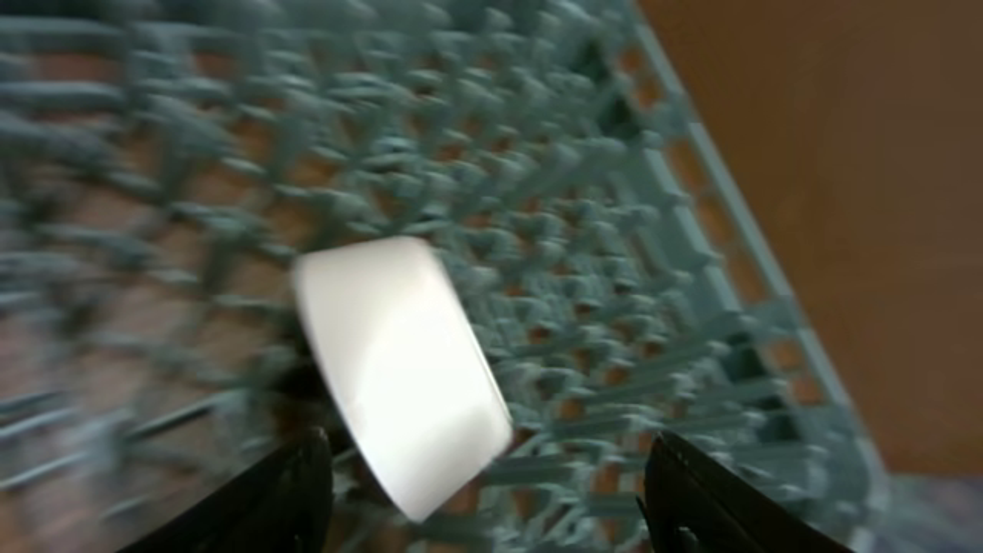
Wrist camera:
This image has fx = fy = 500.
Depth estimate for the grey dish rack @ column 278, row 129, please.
Approx. 29.4 cm.
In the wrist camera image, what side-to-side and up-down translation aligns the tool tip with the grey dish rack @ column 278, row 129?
Left by 12.5 cm, up by 2.7 cm.
